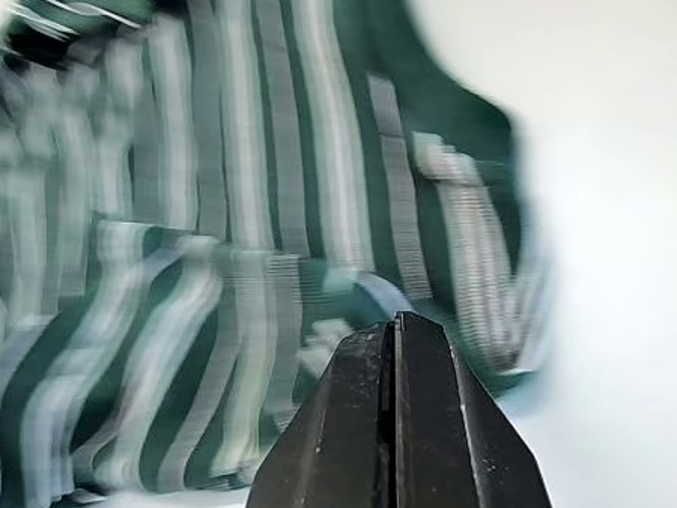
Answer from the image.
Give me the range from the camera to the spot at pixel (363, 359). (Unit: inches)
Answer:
2.9 in
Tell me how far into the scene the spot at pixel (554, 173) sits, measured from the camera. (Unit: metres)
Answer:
0.140 m
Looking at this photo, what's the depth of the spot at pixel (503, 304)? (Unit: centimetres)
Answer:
12.6 cm
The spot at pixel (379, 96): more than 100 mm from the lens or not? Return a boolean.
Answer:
true
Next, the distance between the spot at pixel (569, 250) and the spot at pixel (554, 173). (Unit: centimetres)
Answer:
2.6 cm
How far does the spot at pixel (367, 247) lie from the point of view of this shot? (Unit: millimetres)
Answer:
151 mm
